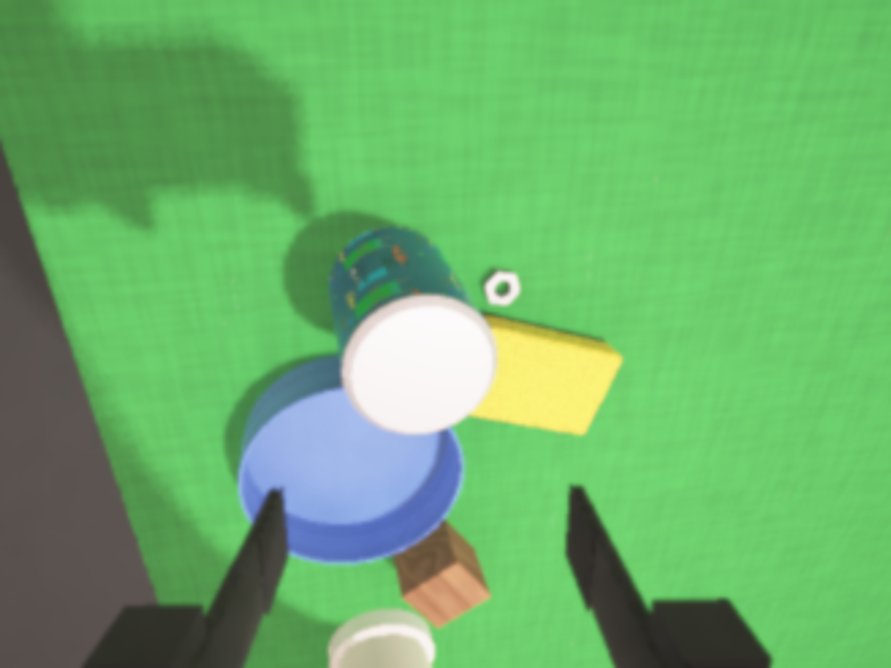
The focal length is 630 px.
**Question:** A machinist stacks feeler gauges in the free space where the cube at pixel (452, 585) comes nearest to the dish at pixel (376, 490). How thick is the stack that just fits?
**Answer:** 3.2 cm

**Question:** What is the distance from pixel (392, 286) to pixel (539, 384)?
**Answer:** 15.5 cm

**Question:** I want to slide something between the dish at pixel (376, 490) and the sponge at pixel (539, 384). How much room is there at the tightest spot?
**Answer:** 0.8 cm

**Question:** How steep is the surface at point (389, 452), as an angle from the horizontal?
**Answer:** 0°

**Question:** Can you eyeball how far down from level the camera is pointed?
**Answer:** 61°

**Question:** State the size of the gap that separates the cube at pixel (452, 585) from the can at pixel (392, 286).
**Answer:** 16.1 cm

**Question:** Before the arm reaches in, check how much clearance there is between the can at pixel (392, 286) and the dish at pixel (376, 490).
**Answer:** 1.2 cm

